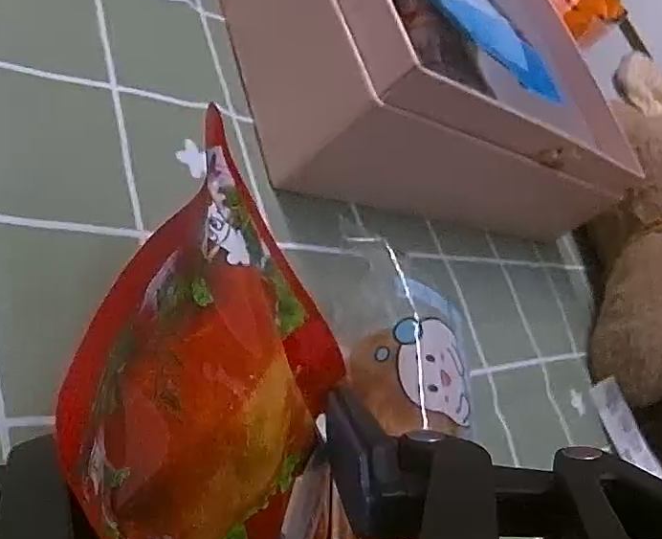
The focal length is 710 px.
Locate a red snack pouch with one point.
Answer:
(195, 416)

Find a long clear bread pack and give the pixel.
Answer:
(420, 369)

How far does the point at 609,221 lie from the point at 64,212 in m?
0.313

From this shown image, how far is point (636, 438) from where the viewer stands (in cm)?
32.6

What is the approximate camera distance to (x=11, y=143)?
0.559 ft

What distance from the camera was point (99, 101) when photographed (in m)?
0.198

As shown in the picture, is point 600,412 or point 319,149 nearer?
point 319,149

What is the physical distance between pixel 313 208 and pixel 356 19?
0.218ft

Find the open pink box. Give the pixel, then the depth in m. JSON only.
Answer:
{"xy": [339, 33], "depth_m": 0.218}

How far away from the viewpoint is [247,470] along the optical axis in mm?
120

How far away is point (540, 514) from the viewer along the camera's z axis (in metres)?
0.096

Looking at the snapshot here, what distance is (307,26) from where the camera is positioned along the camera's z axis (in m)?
0.229

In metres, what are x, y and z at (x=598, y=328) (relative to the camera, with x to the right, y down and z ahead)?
(0.140, 0.032, 0.356)

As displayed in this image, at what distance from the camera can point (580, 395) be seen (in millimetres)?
325

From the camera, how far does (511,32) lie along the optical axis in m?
0.320

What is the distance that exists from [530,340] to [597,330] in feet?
0.206

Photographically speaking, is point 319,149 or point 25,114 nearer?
point 25,114

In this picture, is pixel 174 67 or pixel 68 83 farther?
pixel 174 67

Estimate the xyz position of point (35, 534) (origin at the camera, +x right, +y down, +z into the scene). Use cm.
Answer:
(-3.3, 3.1, 7.2)

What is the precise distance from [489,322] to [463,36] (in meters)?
0.119
